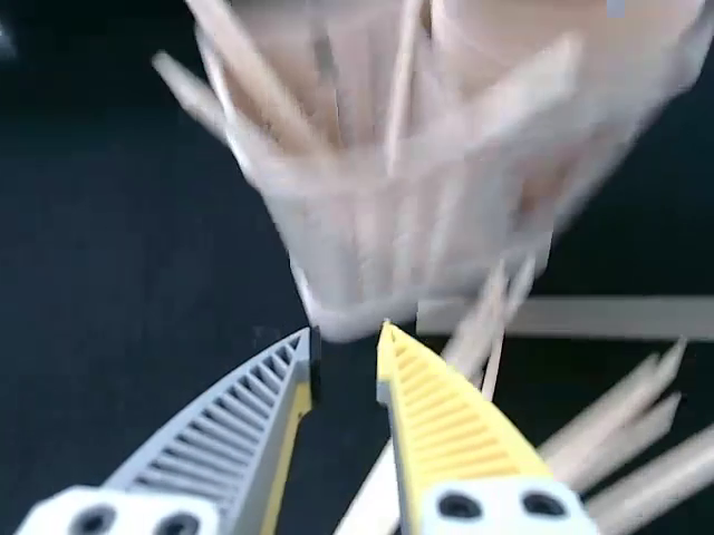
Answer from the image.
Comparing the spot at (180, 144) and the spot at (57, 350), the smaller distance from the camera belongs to the spot at (57, 350).
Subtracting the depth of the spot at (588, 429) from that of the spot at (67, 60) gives 121 mm.
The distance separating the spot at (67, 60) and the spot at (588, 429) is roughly 402 mm.
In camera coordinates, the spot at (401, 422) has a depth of 98 mm.
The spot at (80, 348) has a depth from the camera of 277 mm.
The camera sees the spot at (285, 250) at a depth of 291 mm.
